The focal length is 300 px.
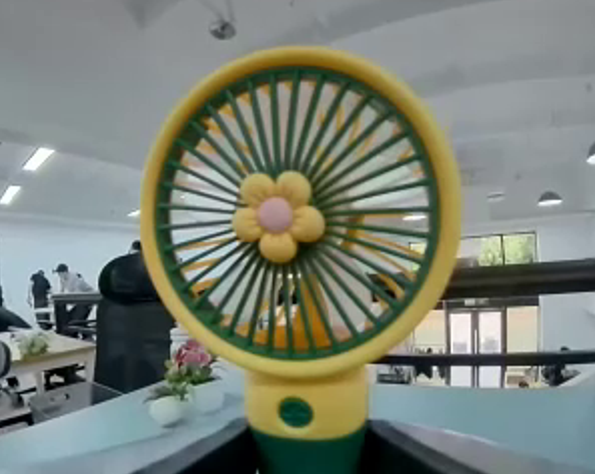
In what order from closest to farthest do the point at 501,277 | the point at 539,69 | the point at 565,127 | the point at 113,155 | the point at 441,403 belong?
the point at 441,403, the point at 501,277, the point at 113,155, the point at 539,69, the point at 565,127

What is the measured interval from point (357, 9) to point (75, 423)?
372.9cm

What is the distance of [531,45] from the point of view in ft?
9.161

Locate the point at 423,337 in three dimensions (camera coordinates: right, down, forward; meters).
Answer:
(2.940, 2.312, 6.459)

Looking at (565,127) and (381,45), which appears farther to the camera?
(565,127)

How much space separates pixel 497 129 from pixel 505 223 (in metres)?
1.777

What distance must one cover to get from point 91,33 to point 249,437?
3.198m

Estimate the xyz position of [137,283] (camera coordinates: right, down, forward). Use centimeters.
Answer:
(-55.8, 15.2, 98.5)

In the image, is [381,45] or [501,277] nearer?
[501,277]

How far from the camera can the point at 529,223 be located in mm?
4796

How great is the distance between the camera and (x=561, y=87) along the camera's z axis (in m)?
3.207

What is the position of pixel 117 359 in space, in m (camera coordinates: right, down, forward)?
(-0.653, 0.424, 0.953)

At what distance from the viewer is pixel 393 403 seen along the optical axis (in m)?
0.551

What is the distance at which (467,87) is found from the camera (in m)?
3.661

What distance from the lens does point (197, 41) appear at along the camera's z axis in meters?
2.912

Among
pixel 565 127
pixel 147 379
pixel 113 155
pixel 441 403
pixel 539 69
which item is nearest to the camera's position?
pixel 441 403

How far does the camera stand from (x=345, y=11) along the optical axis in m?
2.792

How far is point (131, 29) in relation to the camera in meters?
2.396

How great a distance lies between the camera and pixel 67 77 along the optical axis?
6.418 ft

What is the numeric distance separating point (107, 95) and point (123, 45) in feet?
1.789

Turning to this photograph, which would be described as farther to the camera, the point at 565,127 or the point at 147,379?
the point at 565,127

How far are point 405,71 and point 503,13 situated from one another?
1.411 meters

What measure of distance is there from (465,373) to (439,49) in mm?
6176
